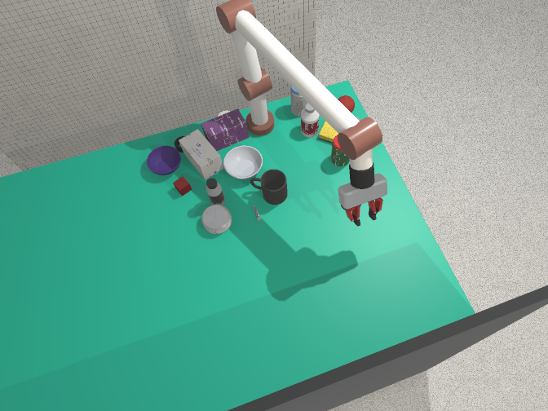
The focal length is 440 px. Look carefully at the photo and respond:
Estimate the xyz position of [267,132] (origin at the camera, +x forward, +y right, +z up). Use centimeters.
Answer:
(146.6, -2.2, 24.2)

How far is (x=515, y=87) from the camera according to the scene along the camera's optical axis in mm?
2401

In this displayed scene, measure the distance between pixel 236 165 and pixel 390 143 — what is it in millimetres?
1137

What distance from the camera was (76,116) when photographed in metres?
1.807

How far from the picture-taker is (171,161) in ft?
4.739

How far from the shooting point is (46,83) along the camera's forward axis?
64.47 inches

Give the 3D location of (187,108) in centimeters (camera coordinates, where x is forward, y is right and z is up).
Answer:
(195.4, -37.2, 42.5)

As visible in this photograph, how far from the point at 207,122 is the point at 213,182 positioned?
0.786 ft

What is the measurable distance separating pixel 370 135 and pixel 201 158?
22.80 inches

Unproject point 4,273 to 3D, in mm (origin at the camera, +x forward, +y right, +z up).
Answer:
(1305, -758, -192)

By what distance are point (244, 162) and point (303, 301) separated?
0.489 metres

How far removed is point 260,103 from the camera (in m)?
1.363

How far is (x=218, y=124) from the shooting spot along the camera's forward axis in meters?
1.405

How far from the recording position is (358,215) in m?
1.117

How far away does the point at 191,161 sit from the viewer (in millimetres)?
1435

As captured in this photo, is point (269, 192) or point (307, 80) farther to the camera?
point (269, 192)

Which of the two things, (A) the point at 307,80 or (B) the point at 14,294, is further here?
(B) the point at 14,294

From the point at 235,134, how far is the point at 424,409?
1.273m

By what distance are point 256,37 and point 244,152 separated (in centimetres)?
40.9

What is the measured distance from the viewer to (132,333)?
1.201m
